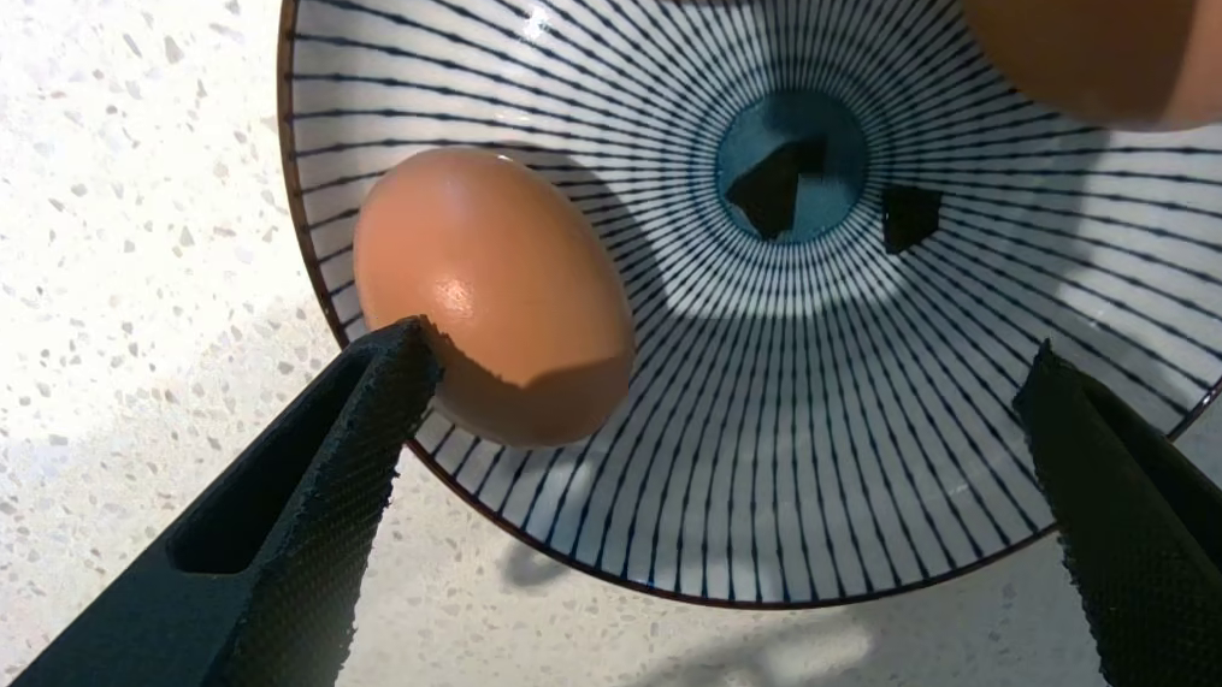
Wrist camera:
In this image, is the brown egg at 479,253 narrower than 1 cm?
no

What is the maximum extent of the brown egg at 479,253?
It comes to about 5.7 cm.

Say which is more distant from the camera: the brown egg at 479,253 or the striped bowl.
The striped bowl is the farther one.

